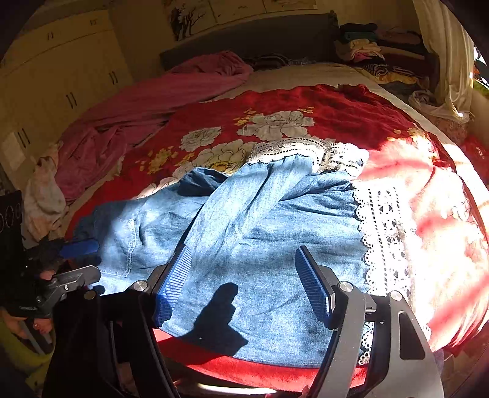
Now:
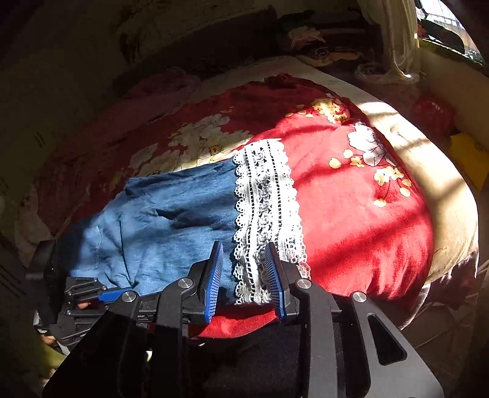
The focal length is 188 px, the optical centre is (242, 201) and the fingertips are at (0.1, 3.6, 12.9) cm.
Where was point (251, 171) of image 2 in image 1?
[376, 218]
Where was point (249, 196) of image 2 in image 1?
[379, 249]
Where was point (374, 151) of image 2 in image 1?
[464, 205]
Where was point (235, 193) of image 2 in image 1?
[363, 242]
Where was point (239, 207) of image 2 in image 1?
[368, 259]
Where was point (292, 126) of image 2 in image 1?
[399, 155]
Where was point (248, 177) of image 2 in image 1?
[373, 225]
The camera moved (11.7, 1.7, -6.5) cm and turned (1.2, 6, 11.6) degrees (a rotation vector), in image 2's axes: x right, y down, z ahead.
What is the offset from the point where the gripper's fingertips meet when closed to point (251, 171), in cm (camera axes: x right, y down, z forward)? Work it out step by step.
Same point in image 1: (376, 218)
Lens distortion: too large to triangulate
Estimated depth ≈ 23.2 cm
Right of the camera = (x − centre x) × depth ÷ focal length = (251 − 242) × 23.2 ÷ 188 = 1.1 cm
Down from the camera = (y − centre y) × depth ÷ focal length = (171 − 201) × 23.2 ÷ 188 = -3.7 cm
From the fingertips = (right, down, depth) − fingertips = (1.1, -3.7, 23.2) − (0.1, 3.6, 12.9) = (1.0, -7.3, 10.3) cm
Is that point where the fingertips would close? no
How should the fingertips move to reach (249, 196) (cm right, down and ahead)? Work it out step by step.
Same point in image 1: (379, 249)
Lens distortion: too large to triangulate
Estimated depth ≈ 21.5 cm
Right of the camera = (x − centre x) × depth ÷ focal length = (249 − 242) × 21.5 ÷ 188 = 0.8 cm
Down from the camera = (y − centre y) × depth ÷ focal length = (196 − 201) × 21.5 ÷ 188 = -0.6 cm
From the fingertips = (right, down, depth) − fingertips = (0.8, -0.6, 21.5) − (0.1, 3.6, 12.9) = (0.7, -4.2, 8.6) cm
Is that point where the fingertips would close? no
